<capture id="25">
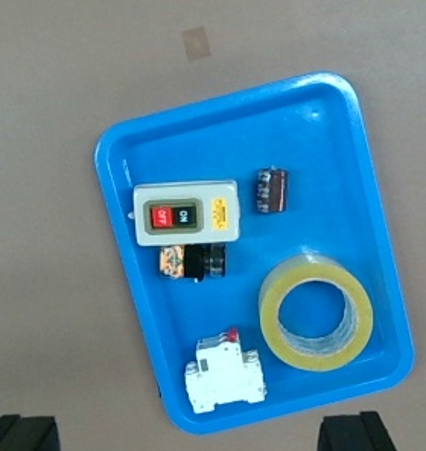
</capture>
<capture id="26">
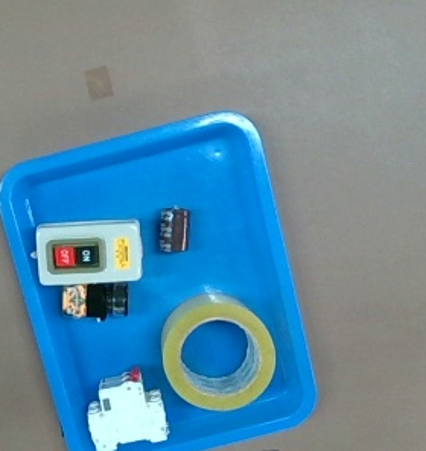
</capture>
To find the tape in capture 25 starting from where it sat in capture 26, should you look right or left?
right
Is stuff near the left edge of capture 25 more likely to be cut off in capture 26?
yes
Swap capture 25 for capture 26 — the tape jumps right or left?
left
